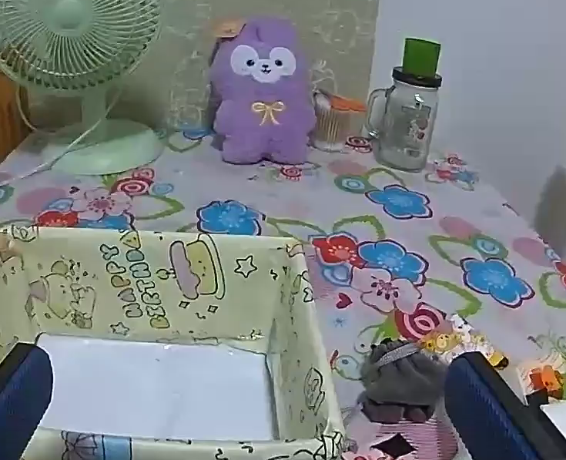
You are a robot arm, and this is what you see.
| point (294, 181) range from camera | 24.0in. |
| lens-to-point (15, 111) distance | 25.5in. |
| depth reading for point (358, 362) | 13.6in. |
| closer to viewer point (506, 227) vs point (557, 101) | Point (506, 227). |
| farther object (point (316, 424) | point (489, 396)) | Point (316, 424). |
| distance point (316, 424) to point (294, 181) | 17.3in. |
